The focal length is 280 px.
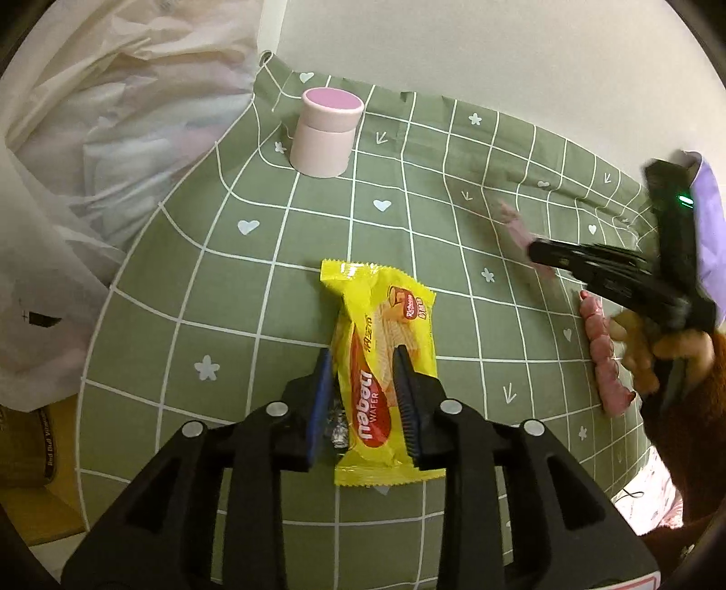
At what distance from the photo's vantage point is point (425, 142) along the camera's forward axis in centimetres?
26.0

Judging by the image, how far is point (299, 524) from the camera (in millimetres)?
99

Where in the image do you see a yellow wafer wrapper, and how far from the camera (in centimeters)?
(381, 336), 13.9 centimeters

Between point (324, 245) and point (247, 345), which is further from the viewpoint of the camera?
point (324, 245)

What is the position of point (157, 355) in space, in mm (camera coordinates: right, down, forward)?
(-109, 35, 119)

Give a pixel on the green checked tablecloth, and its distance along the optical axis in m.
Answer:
[226, 291], 0.152 m

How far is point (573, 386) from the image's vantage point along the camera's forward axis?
0.187 meters

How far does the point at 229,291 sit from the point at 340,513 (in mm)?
138

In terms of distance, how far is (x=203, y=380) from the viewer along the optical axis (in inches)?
4.88

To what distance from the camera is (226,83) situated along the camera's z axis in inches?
4.34

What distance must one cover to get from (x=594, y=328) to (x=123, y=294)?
386 millimetres

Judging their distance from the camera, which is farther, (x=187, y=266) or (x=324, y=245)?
(x=324, y=245)

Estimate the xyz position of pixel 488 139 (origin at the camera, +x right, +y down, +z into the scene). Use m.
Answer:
(0.142, -0.166, 0.249)

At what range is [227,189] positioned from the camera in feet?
0.575

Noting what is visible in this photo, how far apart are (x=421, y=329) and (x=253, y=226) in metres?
0.129

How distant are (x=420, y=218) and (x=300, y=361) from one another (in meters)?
0.154

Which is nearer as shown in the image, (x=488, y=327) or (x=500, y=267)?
(x=488, y=327)

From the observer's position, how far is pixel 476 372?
17.0 centimetres

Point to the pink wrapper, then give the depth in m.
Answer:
(515, 227), 0.222 m

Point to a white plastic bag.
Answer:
(90,136)

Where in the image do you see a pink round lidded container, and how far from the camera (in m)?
[324,132], 0.184 m

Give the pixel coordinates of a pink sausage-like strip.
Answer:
(604, 359)

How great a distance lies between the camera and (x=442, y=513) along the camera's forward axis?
0.117 metres
